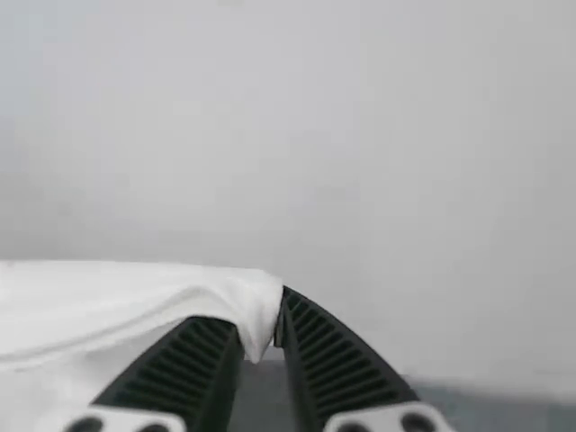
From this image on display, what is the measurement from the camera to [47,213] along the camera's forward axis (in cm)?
32.8

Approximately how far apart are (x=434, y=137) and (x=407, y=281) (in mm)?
152

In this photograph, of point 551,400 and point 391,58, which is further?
point 551,400

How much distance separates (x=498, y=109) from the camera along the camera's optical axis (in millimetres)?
285

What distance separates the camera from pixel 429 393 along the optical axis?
43.6 centimetres

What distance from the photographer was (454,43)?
25.6 cm

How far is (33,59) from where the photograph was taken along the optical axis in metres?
0.256

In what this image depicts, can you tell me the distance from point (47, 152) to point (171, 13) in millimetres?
140

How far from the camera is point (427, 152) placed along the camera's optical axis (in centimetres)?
30.6

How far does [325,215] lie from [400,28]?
15.1 cm

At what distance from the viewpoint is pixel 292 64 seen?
26.3 cm

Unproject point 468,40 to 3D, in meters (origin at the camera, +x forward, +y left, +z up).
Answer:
(0.255, -0.108, 0.110)

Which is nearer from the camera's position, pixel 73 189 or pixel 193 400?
pixel 193 400

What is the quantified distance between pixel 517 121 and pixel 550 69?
3.9cm

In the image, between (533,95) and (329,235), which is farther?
(329,235)

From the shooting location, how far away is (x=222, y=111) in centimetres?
28.1

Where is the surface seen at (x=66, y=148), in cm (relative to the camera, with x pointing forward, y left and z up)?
(29.4, 16.6, 4.9)
